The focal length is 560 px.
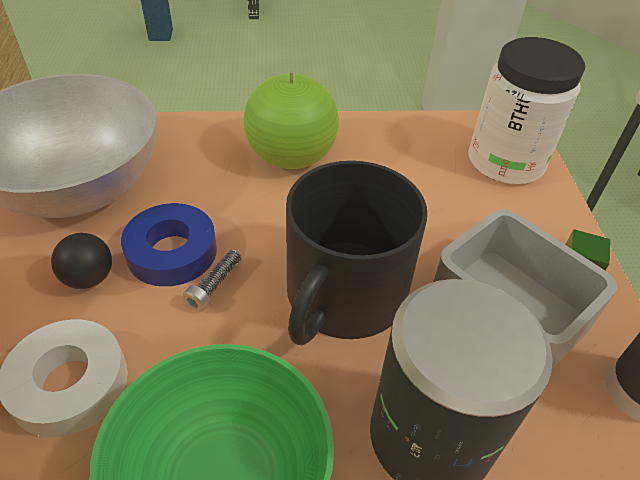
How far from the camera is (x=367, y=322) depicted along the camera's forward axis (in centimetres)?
37.4

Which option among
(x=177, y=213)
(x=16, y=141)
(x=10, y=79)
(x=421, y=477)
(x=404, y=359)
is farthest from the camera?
(x=10, y=79)

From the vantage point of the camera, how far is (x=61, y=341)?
0.355 meters

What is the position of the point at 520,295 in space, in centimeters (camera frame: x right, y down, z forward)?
(14.7, 4.1, 41.4)

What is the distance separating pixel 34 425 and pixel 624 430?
1.154 ft

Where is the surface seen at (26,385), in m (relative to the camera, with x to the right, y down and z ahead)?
(-0.174, 0.086, 0.334)

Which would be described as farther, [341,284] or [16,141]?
[16,141]

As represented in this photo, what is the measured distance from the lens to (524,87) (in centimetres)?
43.3

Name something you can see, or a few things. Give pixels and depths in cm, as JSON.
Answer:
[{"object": "tray", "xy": [532, 275], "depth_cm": 42.3}]

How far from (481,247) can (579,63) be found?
0.163 meters

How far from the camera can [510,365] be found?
251 millimetres

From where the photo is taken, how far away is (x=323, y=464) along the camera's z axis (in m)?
0.290

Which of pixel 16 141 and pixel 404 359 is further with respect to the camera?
pixel 16 141

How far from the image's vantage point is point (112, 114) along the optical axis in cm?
50.1

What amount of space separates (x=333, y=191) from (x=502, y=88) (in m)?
0.166

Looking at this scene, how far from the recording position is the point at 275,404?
0.332 metres

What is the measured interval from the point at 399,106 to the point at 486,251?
1.782 metres

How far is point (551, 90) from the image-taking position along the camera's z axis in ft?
1.406
